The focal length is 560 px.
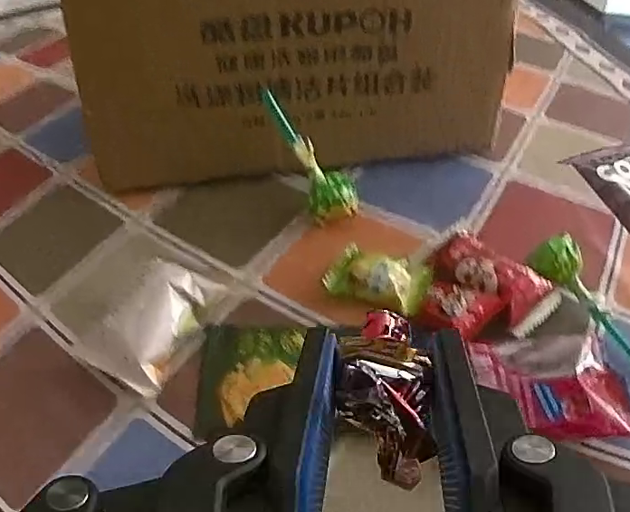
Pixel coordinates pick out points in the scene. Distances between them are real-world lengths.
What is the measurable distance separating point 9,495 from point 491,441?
0.626 feet

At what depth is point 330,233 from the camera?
280 mm

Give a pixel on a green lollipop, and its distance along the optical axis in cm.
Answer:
(330, 190), 27.0 cm

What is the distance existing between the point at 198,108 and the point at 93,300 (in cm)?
10.8

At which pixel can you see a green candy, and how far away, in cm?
(376,278), 23.7 cm

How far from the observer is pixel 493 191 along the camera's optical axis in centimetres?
30.1

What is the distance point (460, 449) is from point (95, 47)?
0.789ft

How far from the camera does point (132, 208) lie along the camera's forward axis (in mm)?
298

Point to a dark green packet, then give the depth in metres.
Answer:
[240,376], 0.213 metres

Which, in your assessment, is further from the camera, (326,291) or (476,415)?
(326,291)

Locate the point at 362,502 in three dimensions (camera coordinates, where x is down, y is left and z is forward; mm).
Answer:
(87, -15, 182)

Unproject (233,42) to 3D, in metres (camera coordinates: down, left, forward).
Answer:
(-0.100, 0.041, 0.249)

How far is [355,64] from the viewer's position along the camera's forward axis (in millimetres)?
266

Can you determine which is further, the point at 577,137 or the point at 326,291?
the point at 577,137

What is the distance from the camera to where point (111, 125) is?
0.27m

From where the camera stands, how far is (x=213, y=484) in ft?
0.24

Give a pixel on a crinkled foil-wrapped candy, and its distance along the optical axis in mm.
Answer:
(385, 399), 109 mm

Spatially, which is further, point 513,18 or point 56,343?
point 513,18

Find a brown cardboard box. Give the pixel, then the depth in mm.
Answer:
(290, 23), 246 mm

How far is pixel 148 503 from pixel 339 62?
234mm

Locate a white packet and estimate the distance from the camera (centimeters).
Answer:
(145, 322), 20.9 centimeters

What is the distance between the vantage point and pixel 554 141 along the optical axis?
0.33 metres

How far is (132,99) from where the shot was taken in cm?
26.1
